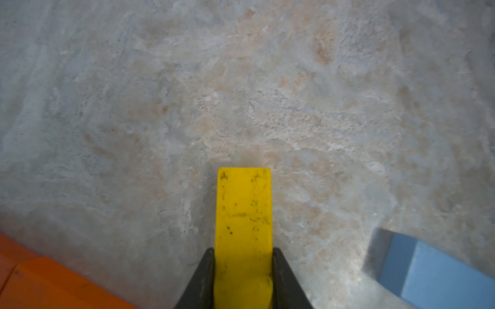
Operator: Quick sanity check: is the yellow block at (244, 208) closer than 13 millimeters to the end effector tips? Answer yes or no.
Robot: No.
